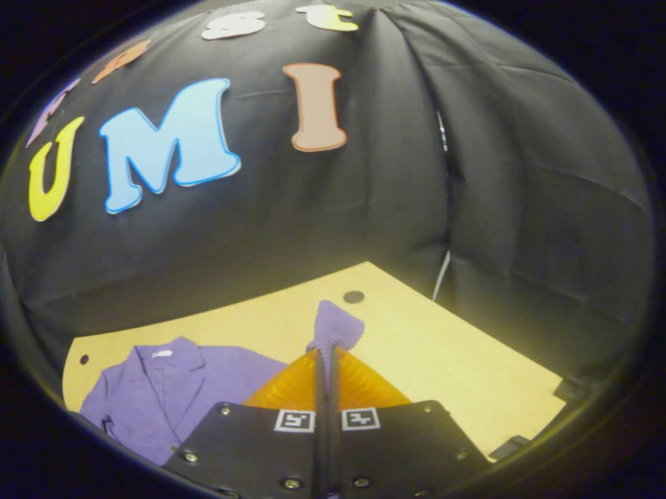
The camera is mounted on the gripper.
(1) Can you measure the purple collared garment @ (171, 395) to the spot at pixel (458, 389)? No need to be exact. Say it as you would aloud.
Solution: Forty-eight centimetres
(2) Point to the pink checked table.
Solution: Not in the image
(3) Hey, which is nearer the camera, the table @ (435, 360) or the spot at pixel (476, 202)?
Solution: The table @ (435, 360)
